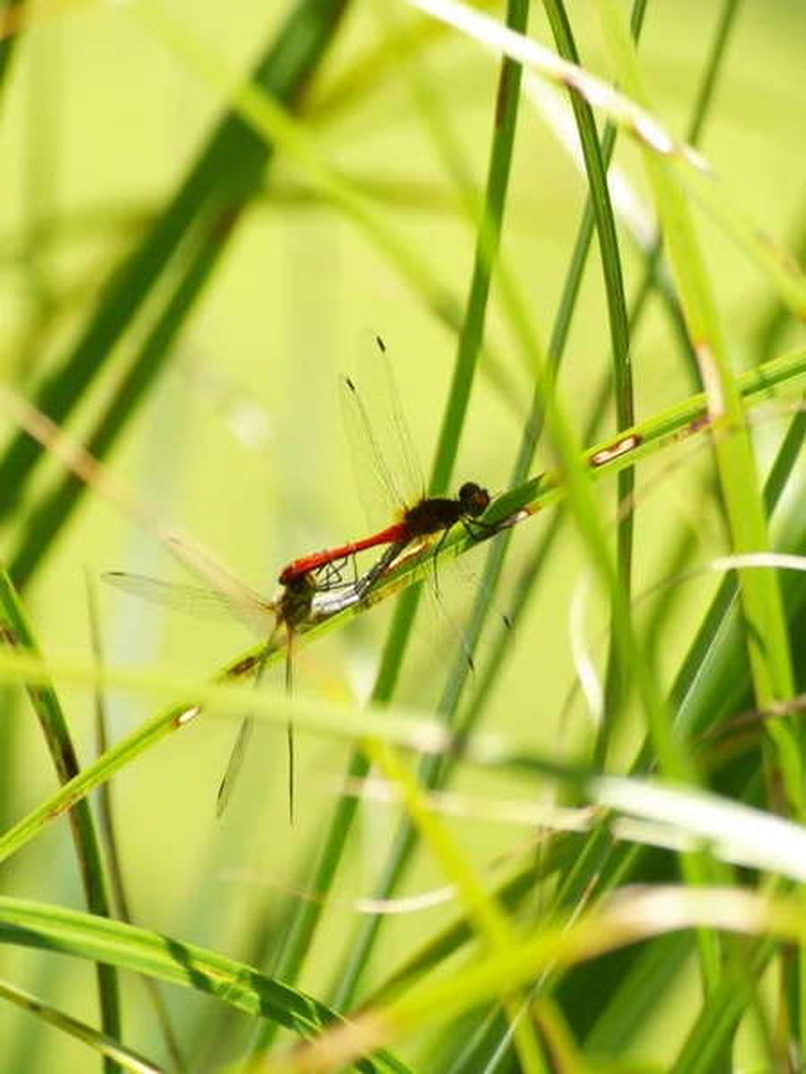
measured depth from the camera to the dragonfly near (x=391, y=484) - 32.6 centimetres.
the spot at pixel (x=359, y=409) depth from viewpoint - 32.4 centimetres.
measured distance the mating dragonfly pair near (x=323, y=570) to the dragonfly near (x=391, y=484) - 1.7 centimetres.
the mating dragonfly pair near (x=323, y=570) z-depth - 32.3 centimetres.
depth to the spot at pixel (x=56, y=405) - 30.1 centimetres.
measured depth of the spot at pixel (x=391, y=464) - 32.8 centimetres.
